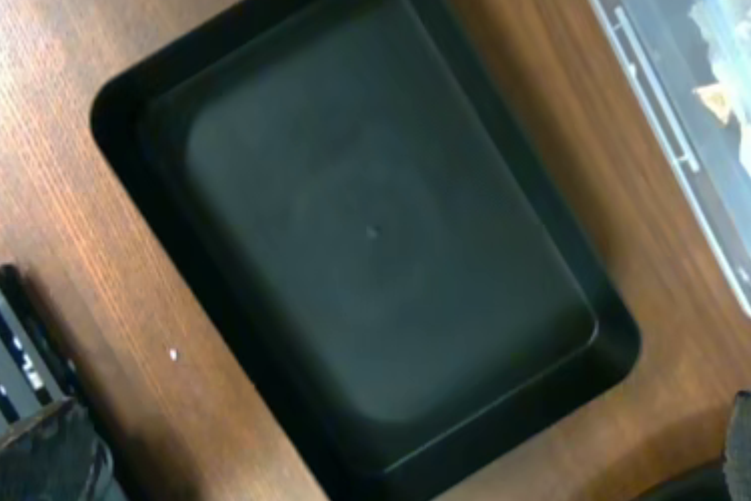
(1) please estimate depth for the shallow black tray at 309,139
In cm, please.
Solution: 36.2 cm
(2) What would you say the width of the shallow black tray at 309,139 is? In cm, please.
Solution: 19.7 cm
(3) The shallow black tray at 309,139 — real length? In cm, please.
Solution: 28.4 cm
